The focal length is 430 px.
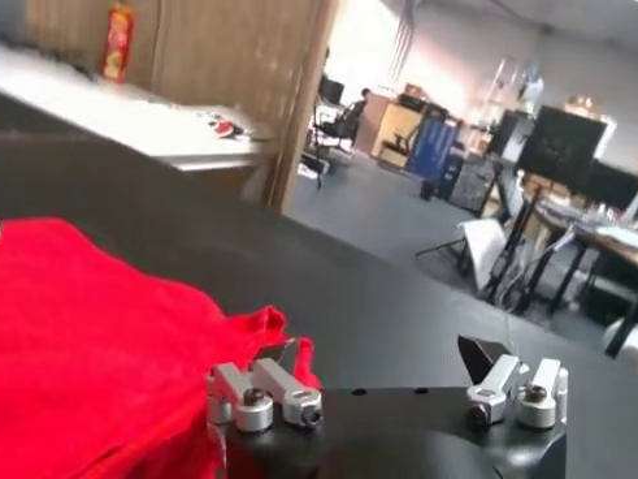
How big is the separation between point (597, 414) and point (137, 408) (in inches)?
15.03

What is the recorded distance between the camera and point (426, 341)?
0.403 meters

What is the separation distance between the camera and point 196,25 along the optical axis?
1416 millimetres

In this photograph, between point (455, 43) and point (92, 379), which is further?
point (455, 43)

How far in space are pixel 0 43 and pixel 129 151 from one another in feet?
3.115

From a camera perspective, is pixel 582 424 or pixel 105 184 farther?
pixel 105 184

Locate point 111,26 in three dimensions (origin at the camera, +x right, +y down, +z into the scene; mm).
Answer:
(-601, -618, 1307)

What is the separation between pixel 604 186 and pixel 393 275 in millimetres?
3627

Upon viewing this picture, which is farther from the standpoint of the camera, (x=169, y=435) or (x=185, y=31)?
(x=185, y=31)

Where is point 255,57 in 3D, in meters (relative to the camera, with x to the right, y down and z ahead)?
(-0.200, -0.578, 1.394)

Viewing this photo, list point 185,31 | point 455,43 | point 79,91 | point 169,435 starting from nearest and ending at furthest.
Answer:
1. point 169,435
2. point 79,91
3. point 185,31
4. point 455,43

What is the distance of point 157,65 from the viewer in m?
1.481

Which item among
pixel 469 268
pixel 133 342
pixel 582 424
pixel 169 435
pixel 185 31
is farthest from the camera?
pixel 469 268

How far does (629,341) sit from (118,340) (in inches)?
110.92

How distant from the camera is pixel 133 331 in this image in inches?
11.04

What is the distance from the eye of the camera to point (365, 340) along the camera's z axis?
14.77 inches

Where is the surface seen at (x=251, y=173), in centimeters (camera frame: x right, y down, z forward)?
(-18.9, -18.6, 124.4)

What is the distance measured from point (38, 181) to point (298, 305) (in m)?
0.320

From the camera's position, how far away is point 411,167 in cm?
682.5

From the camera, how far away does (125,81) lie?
59.74 inches

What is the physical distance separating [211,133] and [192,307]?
2.517ft

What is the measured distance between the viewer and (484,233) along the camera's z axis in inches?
123.22

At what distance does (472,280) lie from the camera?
3.180 meters
